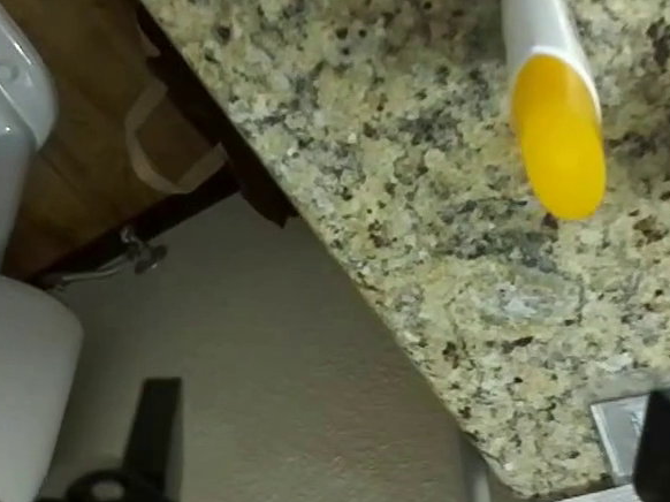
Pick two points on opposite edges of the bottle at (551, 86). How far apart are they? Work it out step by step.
True span ≈ 2.3 cm
Opposite edges: (509, 93), (595, 79)
Span in pixels = √((595 − 509)² + (93 − 79)²) = 87 px
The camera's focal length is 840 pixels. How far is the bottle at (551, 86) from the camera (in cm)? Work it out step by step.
Depth = focal length × true span / span in pixels = 840 × 2.3 / 87 = 22.2 cm
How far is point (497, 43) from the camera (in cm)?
31.3
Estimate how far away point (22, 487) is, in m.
0.879
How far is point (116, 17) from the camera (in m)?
1.300
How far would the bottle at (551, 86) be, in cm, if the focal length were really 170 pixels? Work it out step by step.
Depth = focal length × true span / span in pixels = 170 × 2.3 / 87 = 4.5 cm
